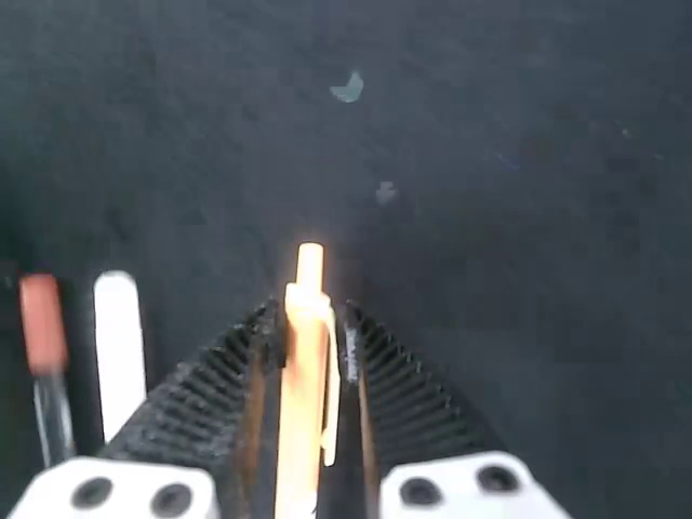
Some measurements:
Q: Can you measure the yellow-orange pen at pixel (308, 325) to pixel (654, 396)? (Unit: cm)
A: 11.3 cm
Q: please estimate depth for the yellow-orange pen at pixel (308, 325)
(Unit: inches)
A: 5.0 in
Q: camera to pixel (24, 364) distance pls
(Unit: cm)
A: 14.8 cm
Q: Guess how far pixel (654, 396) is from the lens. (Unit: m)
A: 0.154 m
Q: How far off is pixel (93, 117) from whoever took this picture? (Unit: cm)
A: 13.4 cm
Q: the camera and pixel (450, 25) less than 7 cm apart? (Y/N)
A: N
